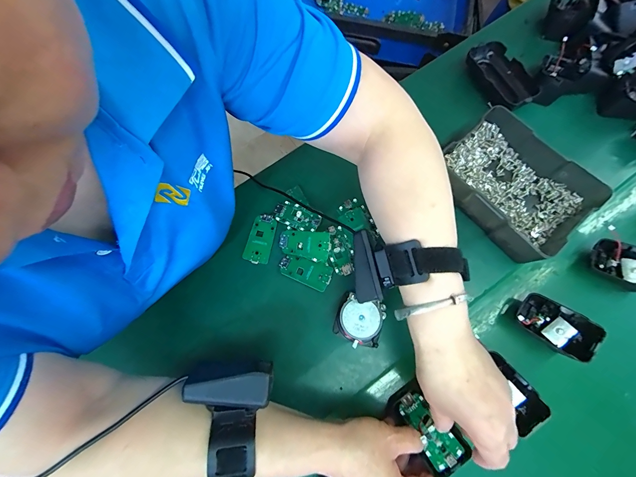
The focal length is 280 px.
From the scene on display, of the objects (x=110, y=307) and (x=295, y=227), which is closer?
(x=110, y=307)

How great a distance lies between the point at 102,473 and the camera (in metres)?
0.202

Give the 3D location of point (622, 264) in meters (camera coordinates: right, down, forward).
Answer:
(0.347, 0.030, 0.318)

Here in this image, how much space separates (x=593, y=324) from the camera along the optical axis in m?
0.281

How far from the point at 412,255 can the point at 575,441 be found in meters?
0.290

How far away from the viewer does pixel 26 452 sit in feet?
0.639

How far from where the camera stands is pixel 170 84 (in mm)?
172

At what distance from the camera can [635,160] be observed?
364mm

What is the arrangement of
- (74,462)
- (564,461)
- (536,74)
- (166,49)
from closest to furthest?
(166,49), (74,462), (564,461), (536,74)

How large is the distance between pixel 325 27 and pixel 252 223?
22.7 centimetres

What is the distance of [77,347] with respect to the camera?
23.8 cm

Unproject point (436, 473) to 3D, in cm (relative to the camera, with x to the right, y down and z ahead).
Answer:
(10.9, 21.6, 25.6)

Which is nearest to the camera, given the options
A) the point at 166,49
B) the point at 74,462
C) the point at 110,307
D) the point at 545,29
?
the point at 166,49

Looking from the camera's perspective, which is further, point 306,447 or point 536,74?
point 536,74

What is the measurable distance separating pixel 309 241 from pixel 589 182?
32.5 centimetres

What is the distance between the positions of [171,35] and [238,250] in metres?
0.241

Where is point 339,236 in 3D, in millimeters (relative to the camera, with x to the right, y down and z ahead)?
(27, -2, 355)

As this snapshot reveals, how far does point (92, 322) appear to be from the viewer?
0.236 m

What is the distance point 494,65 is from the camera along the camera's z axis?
41.1 centimetres

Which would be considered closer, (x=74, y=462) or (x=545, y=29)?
(x=74, y=462)

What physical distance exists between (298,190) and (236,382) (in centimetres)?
24.0

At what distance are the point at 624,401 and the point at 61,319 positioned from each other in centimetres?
53.7

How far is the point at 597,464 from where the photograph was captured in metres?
0.284
